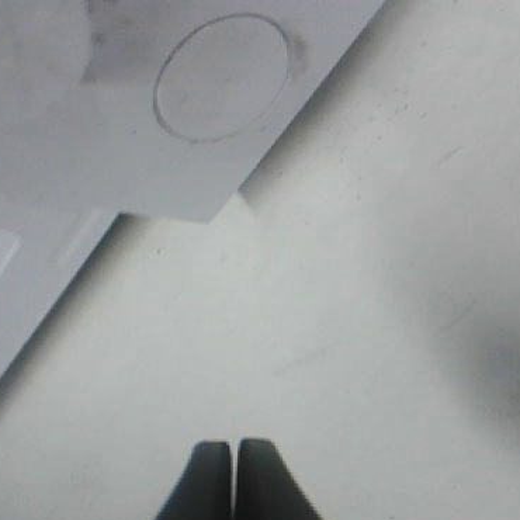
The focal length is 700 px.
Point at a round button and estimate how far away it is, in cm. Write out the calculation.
Location: (221, 78)
Edge pixels: (162, 123), (281, 32)
Span in pixels = √((281 − 162)² + (123 − 32)²) = 150 px
Real span ≈ 3.4 cm
Depth = focal length × real span ÷ span in pixels = 700 × 3.4 ÷ 150 = 15.9 cm
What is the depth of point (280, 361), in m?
0.210
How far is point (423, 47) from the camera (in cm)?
18.1
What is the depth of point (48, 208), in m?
0.177
